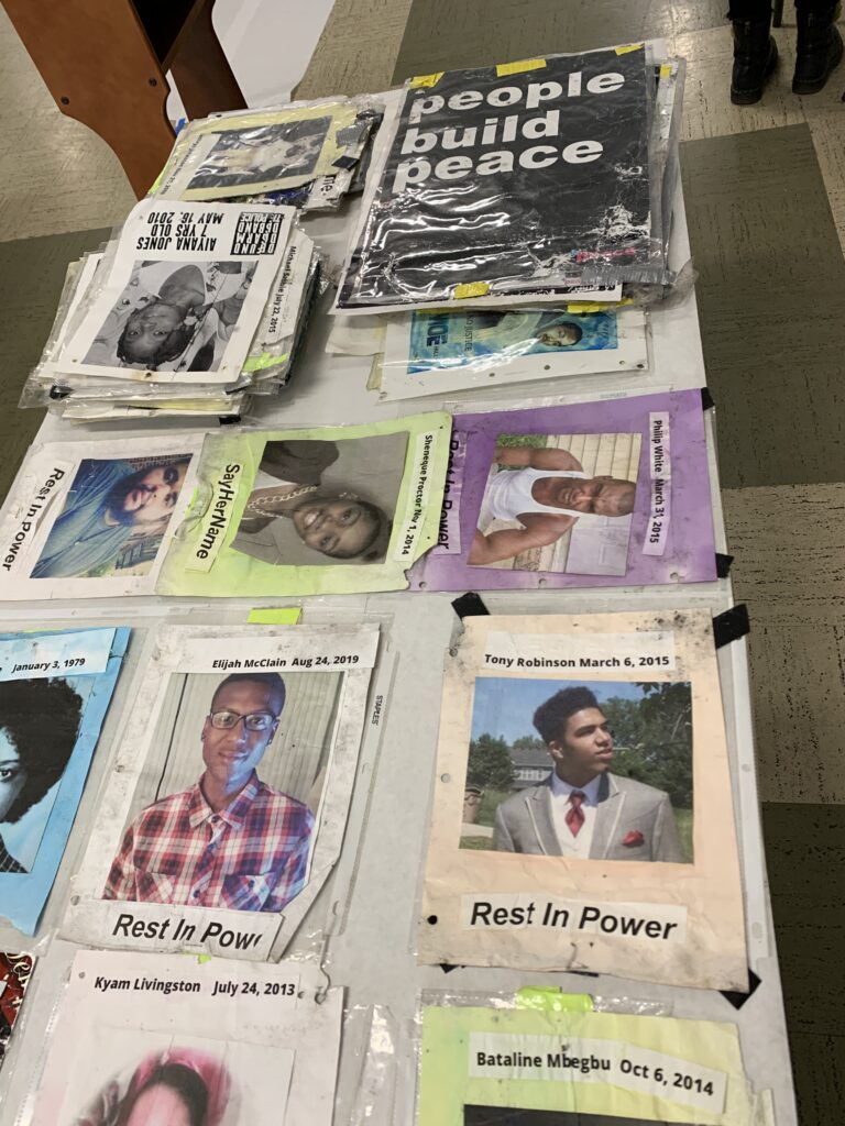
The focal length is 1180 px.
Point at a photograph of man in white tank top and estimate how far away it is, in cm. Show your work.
Position in the image: (542, 500)
Edges: (479, 522), (635, 482)
Size in the image = sqrt((635 - 479)^2 + (522 - 482)^2) = 161 px
Physical size: about 15.3 cm
Depth = focal length * physical size / size in the image = 1180 * 15.3 / 161 = 112.1 cm
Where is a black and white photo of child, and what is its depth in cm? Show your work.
Position in the image: (174, 316)
Edges: (84, 361), (252, 275)
Size in the image = sqrt((252 - 84)^2 + (361 - 275)^2) = 189 px
Physical size: about 20.9 cm
Depth = focal length * physical size / size in the image = 1180 * 20.9 / 189 = 130.5 cm
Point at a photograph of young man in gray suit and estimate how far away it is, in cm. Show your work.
Position in the image: (585, 796)
Edges: (534, 713), (634, 859)
Size in the image = sqrt((634 - 534)^2 + (859 - 713)^2) = 177 px
Physical size: about 14.1 cm
Depth = focal length * physical size / size in the image = 1180 * 14.1 / 177 = 94.0 cm
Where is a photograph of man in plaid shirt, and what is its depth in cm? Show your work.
Position in the image: (221, 818)
Edges: (187, 902), (280, 676)
Size in the image = sqrt((280 - 187)^2 + (902 - 676)^2) = 244 px
Physical size: about 20.2 cm
Depth = focal length * physical size / size in the image = 1180 * 20.2 / 244 = 97.7 cm
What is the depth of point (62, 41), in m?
1.738
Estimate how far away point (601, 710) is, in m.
0.977
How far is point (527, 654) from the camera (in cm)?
101.9
